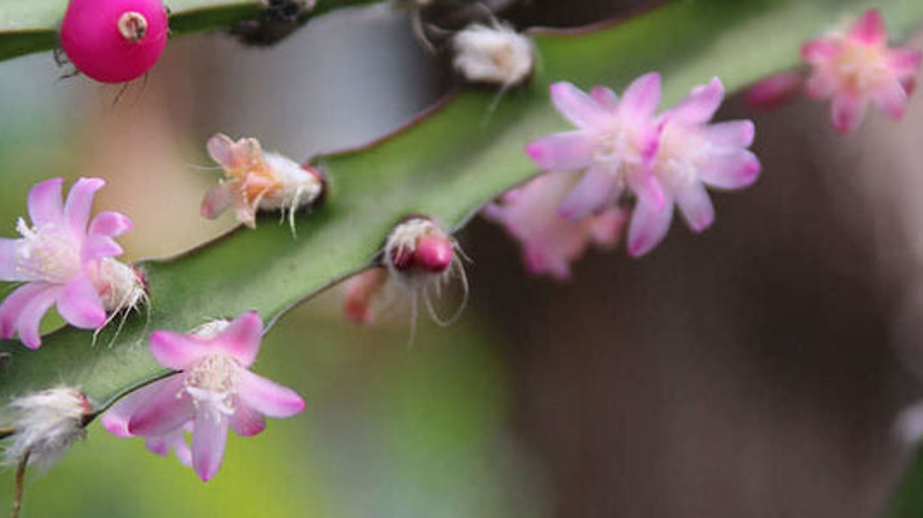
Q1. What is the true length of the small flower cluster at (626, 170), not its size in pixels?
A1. approximately 0.017 meters

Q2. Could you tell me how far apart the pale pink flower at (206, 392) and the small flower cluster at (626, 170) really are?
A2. approximately 0.030 meters

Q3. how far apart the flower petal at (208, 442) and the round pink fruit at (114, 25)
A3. approximately 0.024 meters

